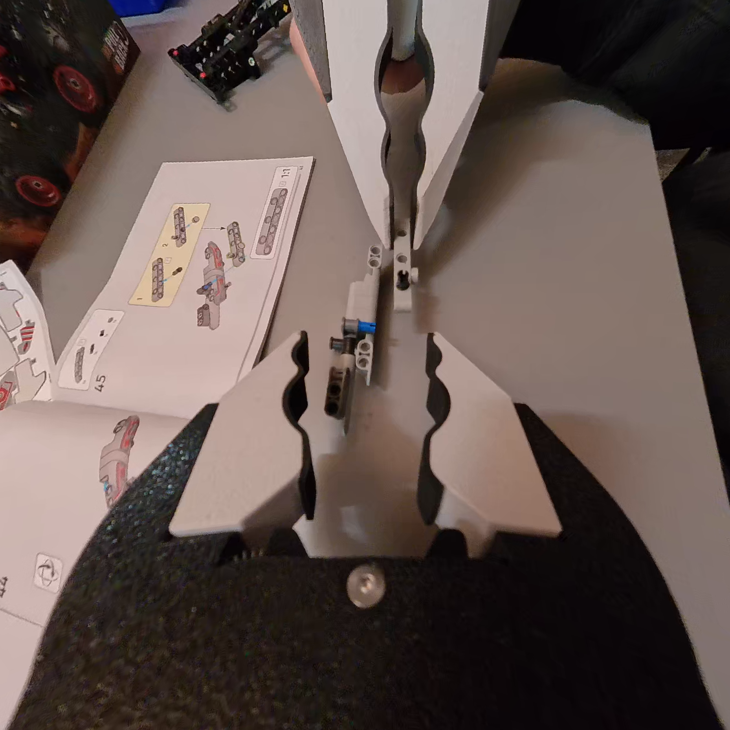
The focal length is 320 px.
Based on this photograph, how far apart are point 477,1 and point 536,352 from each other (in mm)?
143

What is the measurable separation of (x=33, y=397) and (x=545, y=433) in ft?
0.920

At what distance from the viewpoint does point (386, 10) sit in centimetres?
12.3

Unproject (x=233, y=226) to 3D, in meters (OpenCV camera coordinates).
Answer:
(-0.091, -0.095, 0.222)

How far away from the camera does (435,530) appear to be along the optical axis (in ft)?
0.464

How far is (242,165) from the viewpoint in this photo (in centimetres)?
24.2

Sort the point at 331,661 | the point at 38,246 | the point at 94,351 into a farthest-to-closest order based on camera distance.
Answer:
the point at 38,246 → the point at 94,351 → the point at 331,661

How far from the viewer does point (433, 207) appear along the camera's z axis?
14.8 cm

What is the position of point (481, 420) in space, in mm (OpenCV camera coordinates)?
(32, 16, 87)

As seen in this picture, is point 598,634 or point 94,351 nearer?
point 598,634

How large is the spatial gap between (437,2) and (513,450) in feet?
0.536

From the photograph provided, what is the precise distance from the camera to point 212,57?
0.261 m

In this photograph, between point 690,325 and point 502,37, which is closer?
point 502,37

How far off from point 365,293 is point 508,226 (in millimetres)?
101

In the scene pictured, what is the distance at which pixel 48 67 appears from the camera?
0.244 metres

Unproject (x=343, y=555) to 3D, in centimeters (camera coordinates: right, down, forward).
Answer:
(-1.0, 8.7, 14.4)

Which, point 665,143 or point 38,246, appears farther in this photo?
point 38,246

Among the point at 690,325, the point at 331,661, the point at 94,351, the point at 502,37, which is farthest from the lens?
the point at 94,351

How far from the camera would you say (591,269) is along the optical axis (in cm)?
17.2

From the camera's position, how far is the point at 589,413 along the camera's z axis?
148 mm

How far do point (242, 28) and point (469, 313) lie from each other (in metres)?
0.302

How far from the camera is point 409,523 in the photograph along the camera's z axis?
0.144 meters

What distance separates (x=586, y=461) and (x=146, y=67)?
18.93 inches
